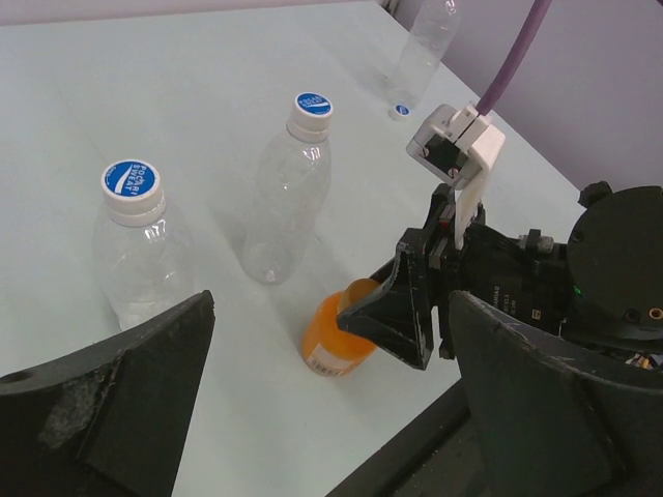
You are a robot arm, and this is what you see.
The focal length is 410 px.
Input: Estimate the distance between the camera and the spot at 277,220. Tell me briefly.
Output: Roughly 13.7 inches.
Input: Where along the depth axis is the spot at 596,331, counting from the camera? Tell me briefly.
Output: Around 8.2 inches.
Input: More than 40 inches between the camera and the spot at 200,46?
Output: no
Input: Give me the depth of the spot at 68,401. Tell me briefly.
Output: It's roughly 2.7 inches from the lens.
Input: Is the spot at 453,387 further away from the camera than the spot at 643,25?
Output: no
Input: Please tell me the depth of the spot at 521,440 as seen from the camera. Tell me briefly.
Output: I'd say 3.6 inches.
